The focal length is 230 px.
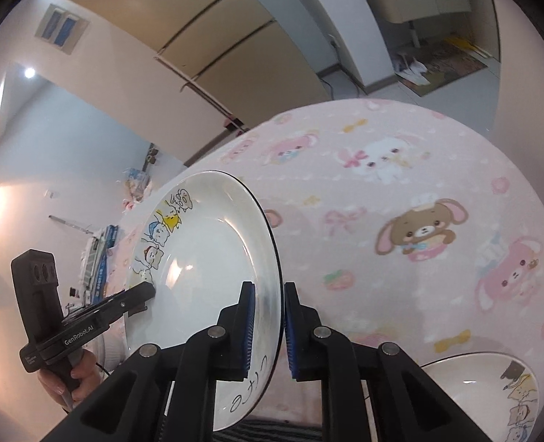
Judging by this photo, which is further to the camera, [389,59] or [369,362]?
[389,59]

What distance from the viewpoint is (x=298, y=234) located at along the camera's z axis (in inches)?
9.88

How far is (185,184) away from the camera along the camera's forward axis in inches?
7.44

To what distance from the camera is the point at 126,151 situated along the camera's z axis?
2769mm

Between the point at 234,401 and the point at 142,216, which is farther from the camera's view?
the point at 142,216

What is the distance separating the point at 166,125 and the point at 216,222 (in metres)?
1.867

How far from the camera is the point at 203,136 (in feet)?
5.941

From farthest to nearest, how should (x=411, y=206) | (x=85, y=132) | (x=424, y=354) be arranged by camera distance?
(x=85, y=132) → (x=411, y=206) → (x=424, y=354)

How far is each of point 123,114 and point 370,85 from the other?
1878 millimetres

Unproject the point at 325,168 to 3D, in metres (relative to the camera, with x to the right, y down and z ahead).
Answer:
(0.065, -0.064, 0.265)

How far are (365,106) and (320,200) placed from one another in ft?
0.511

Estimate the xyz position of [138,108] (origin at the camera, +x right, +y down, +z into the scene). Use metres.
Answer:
(-1.070, -0.931, 1.424)

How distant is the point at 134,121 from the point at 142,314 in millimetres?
1943

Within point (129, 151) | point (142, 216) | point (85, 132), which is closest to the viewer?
point (142, 216)

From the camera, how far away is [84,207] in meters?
1.979

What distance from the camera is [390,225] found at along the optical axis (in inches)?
7.67

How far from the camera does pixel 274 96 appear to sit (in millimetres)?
1104

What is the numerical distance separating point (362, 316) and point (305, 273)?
0.076 metres

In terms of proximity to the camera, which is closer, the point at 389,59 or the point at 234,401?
the point at 234,401

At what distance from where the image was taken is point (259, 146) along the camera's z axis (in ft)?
1.165

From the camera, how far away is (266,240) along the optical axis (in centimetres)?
12.5

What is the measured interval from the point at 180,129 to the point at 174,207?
5.997 ft

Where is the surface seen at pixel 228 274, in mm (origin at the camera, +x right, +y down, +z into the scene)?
(-31, 38, 159)
